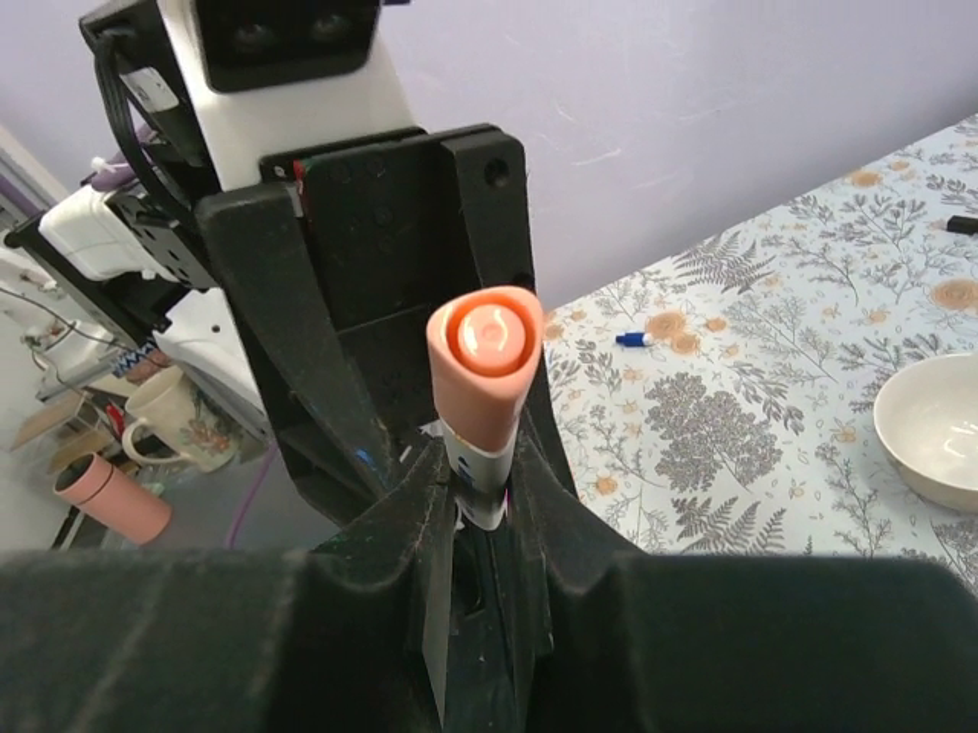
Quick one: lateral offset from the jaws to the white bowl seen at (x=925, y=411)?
About 32.4 cm right.
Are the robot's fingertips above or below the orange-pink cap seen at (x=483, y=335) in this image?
The robot's fingertips appear below the orange-pink cap seen at (x=483, y=335) in the image.
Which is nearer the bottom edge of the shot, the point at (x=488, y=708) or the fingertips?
The point at (x=488, y=708) is nearer the bottom of the shot than the fingertips.
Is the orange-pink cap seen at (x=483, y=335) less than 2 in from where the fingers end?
no
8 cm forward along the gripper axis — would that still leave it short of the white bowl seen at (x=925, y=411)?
yes
